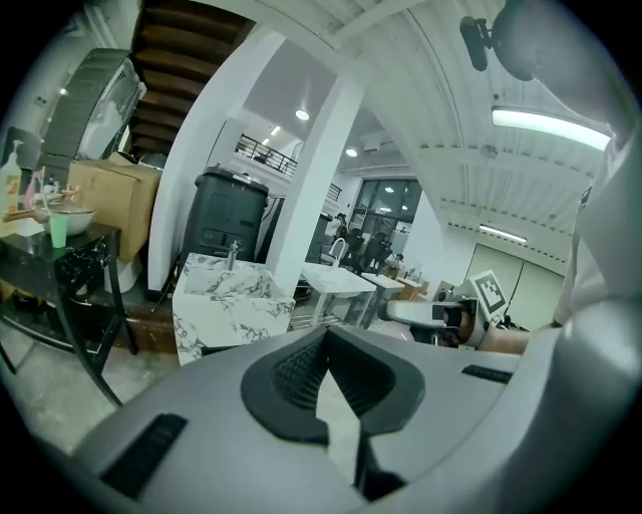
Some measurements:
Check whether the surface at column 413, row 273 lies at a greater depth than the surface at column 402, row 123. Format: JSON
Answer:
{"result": true}
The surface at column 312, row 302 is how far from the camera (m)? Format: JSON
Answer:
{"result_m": 1.77}
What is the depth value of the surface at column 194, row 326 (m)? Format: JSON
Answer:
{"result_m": 0.40}
